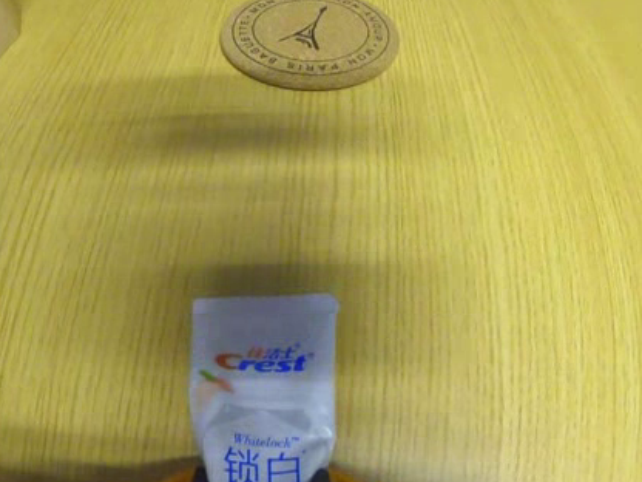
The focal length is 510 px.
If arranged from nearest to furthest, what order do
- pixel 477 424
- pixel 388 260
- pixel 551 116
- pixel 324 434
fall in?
pixel 324 434
pixel 477 424
pixel 388 260
pixel 551 116

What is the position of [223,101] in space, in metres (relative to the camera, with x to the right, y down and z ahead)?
(-0.044, -0.075, 0.222)

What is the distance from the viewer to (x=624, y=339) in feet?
0.57

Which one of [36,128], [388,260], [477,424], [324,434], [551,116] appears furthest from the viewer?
[551,116]

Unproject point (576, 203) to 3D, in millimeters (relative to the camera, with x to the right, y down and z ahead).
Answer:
(116, -20, 203)

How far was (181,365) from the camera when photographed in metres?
0.16

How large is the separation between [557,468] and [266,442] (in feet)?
0.36

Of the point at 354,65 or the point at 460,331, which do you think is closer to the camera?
the point at 460,331

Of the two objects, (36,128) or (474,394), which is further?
(36,128)

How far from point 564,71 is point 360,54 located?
4.75 inches

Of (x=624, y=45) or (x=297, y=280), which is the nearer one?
(x=297, y=280)

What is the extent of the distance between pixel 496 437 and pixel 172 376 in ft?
0.38

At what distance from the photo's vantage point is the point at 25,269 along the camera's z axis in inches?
6.76

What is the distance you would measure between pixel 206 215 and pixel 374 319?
7.8 cm

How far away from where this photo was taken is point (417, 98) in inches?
8.99

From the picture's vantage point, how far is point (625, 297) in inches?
7.16

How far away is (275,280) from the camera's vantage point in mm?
177

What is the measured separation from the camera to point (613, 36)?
0.899 ft

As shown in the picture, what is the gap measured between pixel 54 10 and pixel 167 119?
156mm

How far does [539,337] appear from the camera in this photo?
0.17 m

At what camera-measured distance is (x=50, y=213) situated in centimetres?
18.5

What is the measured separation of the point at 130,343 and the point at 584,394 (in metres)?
0.17

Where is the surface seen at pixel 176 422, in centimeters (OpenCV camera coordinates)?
(-4.7, 6.8, 14.9)
